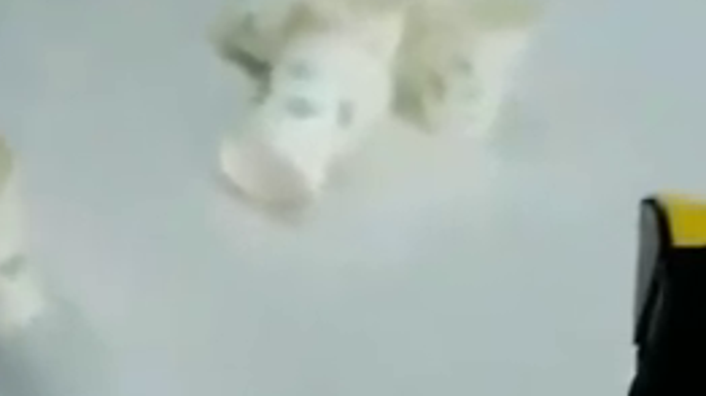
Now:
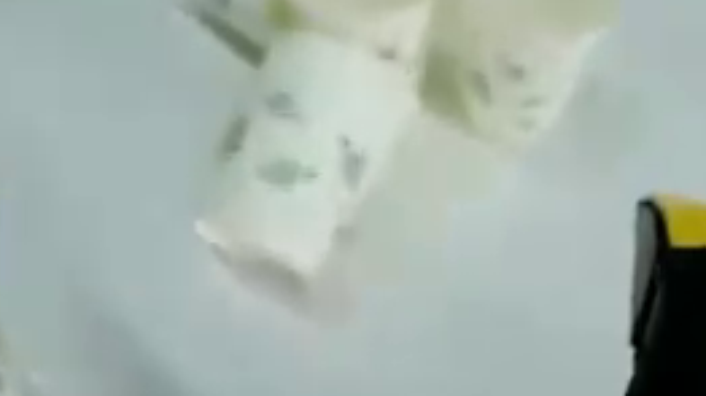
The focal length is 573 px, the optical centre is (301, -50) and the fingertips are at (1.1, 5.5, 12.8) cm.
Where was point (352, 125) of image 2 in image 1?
[346, 87]
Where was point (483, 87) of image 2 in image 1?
[439, 86]
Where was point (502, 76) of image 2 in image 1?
[454, 71]
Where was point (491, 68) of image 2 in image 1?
[446, 67]
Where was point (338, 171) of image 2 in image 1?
[335, 117]
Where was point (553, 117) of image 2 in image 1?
[492, 117]
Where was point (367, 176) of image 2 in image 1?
[355, 123]
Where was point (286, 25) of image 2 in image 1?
[298, 27]
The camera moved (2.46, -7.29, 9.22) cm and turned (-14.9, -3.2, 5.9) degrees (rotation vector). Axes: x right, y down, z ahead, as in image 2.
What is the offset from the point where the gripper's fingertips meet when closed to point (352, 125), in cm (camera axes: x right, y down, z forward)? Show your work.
Same point in image 1: (346, 87)
Lens distortion: small
Without the rotation = (346, 87) rotated by (14.9, 3.2, -5.9) degrees = (383, -71)
Shift in y = -71 − 125 = -196 px
Pixels from centre = -71 − (-50) = -21 px
Depth = (focal length × move down − pixels from centre × move ahead) ÷ shift = (573 × (-7.29) − (-21) × 9.22) ÷ (-196) = (-4177.17 − (-193.62)) ÷ (-196) = -3983.55 ÷ (-196) = 20.3 cm
Right of the camera ≈ 1.9 cm
Down from the camera ≈ 6.5 cm
Offset = (right, down, depth) − fingertips = (1.9, 6.5, 20.3) − (1.1, 5.5, 12.8) = (0.8, 1.0, 7.5) cm
Is that point where the fingertips would close? no
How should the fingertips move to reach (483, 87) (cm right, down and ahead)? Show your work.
Same point in image 1: (439, 86)
Lens distortion: small
Without the rotation = (439, 86) rotated by (14.9, 3.2, -5.9) degrees = (475, -81)
Shift in y = -81 − 87 = -168 px
Pixels from centre = -81 − (-50) = -31 px
Depth = (focal length × move down − pixels from centre × move ahead) ÷ shift = (573 × (-7.29) − (-31) × 9.22) ÷ (-168) = (-4177.17 − (-285.82)) ÷ (-168) = -3891.35 ÷ (-168) = 23.2 cm
Right of the camera ≈ 7.8 cm
Down from the camera ≈ 5.9 cm
Offset = (right, down, depth) − fingertips = (7.8, 5.9, 23.2) − (1.1, 5.5, 12.8) = (6.7, 0.4, 10.4) cm
Is that point where the fingertips would close? no
